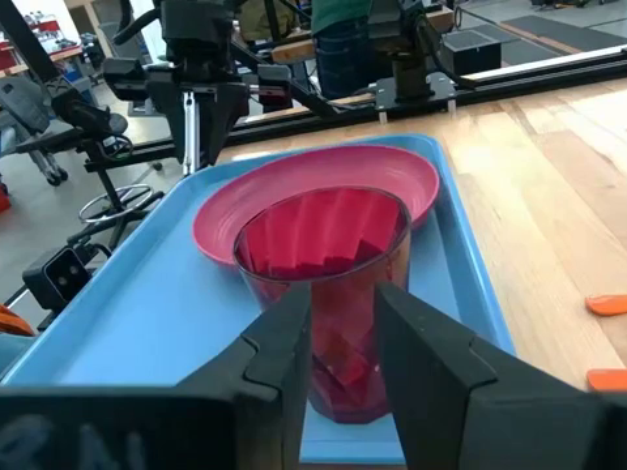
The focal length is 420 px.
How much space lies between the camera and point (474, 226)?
0.396 metres

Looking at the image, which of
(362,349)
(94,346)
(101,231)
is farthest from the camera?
(101,231)

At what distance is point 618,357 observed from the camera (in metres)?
0.252

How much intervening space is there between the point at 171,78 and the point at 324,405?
321 millimetres

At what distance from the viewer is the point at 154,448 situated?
0.115 feet

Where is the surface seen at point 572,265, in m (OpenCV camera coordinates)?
(0.198, 0.023, 0.329)

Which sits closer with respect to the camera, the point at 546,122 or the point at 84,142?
the point at 546,122

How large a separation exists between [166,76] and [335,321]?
314 millimetres

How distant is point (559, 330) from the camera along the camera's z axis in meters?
0.277

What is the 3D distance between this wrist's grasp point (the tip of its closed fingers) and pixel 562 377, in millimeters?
203

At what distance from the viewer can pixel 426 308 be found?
9.2cm

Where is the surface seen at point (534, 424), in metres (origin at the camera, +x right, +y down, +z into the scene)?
(0.025, 0.021, 0.048)

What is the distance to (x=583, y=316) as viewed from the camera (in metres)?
0.284

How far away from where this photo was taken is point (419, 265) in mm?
362

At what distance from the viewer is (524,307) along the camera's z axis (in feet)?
0.985

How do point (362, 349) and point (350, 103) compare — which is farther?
point (350, 103)

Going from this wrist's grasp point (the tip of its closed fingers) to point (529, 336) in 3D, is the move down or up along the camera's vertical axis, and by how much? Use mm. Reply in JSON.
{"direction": "down", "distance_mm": 47}

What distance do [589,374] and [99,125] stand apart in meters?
0.876

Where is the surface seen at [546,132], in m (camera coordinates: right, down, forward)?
(0.293, -0.129, 0.541)

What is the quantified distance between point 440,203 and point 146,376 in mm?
298

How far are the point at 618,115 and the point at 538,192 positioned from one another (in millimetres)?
221

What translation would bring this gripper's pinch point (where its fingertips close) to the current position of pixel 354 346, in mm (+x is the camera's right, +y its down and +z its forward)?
(12, 35, 94)

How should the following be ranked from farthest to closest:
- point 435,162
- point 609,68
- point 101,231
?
1. point 101,231
2. point 609,68
3. point 435,162

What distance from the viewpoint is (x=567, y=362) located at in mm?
255

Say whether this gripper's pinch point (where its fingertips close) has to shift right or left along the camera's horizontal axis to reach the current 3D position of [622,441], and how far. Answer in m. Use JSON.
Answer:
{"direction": "right", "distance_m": 0.019}

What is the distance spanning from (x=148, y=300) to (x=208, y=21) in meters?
0.260
